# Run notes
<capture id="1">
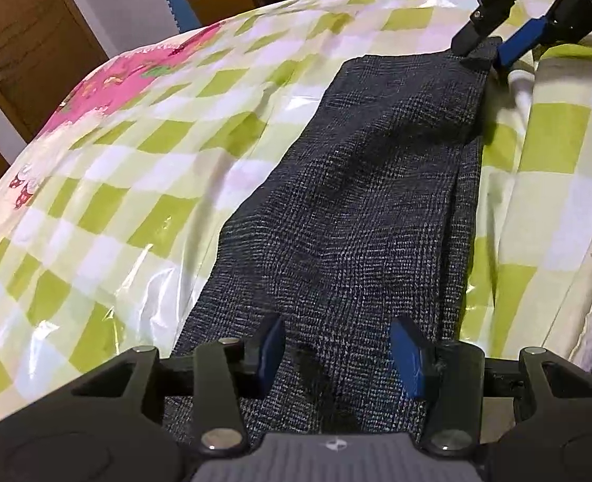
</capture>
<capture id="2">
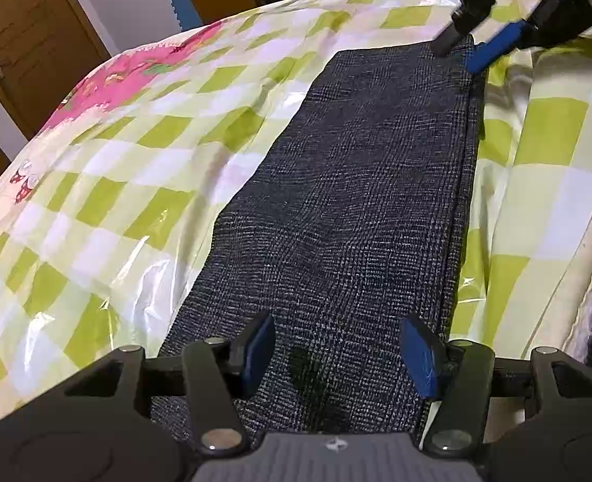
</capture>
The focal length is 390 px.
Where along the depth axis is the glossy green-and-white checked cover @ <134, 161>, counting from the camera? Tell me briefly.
Depth: 37.5 cm.
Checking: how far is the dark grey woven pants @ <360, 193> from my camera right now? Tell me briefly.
Looks like 21.8 cm.
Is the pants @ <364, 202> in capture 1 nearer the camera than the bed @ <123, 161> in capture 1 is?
yes
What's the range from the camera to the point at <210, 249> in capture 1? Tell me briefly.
The depth is 25.9 cm.
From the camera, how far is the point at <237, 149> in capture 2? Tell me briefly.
32.1 cm or so.
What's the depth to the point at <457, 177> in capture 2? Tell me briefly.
Maybe 19.7 cm.
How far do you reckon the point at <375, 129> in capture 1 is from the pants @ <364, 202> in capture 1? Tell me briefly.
About 5.0 cm apart.
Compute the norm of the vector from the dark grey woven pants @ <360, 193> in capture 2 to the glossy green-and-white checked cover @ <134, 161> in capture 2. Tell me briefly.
That's roughly 26.4 cm.
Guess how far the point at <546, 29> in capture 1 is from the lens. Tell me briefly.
Roughly 19.7 cm.
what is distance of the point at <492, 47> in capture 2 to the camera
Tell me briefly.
Maybe 22.6 cm.
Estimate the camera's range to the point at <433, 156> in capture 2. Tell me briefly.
Roughly 21.6 cm.
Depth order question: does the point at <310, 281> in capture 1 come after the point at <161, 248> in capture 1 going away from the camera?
no
